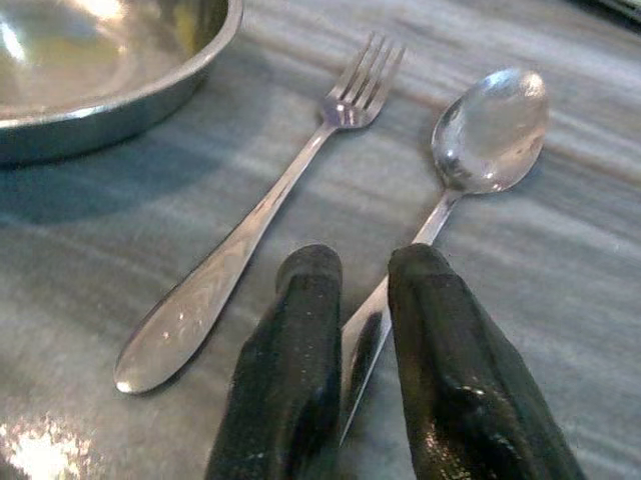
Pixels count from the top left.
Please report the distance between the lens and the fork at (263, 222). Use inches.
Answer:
4.8 in
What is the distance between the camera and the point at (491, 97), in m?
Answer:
0.154 m
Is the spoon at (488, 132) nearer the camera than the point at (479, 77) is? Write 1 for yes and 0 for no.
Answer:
1
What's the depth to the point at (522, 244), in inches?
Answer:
5.4 in
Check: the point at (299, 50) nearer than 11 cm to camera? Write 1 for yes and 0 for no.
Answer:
0
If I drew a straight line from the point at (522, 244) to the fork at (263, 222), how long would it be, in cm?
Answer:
8.8 cm
